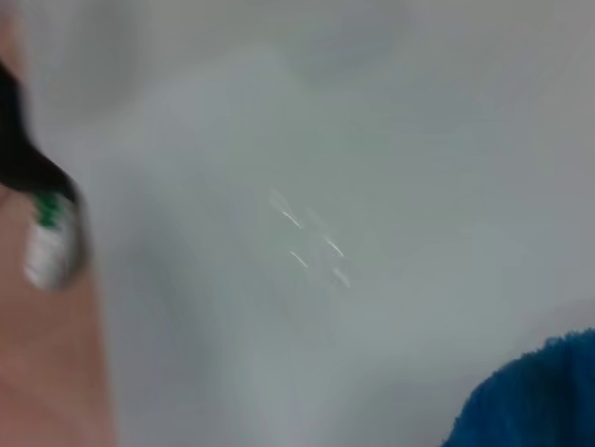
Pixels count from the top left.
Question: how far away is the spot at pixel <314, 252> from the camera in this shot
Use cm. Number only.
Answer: 27.9

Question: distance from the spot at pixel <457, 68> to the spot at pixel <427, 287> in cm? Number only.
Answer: 8.0

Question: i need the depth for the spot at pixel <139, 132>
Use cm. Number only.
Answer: 34.1

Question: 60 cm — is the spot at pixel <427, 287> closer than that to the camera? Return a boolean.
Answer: true

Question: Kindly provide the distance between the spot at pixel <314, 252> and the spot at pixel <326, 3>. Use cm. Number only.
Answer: 10.3

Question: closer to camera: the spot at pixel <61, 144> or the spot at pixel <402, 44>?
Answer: spot at pixel <402, 44>

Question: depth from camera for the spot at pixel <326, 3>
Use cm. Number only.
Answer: 31.1

